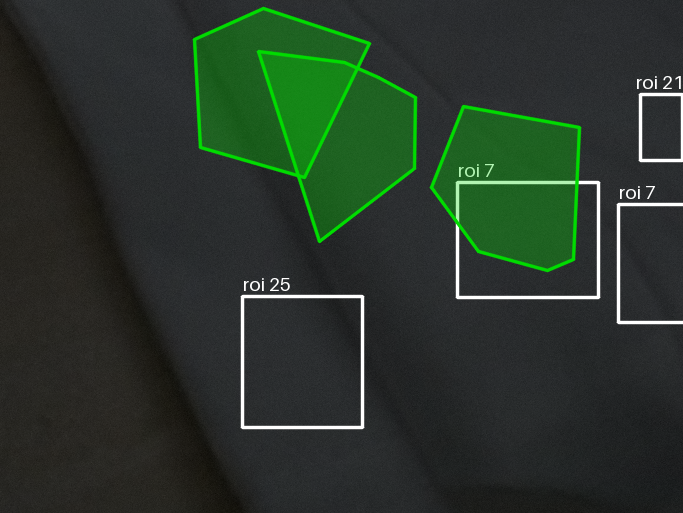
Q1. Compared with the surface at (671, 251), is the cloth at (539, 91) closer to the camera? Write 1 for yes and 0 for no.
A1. 0

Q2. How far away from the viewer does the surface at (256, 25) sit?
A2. 14.1 cm

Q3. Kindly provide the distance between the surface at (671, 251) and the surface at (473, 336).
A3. 2.7 cm

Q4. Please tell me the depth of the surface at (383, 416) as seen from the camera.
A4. 12.2 cm

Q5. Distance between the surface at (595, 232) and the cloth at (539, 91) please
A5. 3.8 cm

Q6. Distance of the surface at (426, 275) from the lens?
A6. 12.6 cm

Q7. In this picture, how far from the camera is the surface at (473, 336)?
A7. 12.4 cm

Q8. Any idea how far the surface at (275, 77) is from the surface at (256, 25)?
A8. 1.0 cm

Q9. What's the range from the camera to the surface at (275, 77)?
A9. 13.7 cm

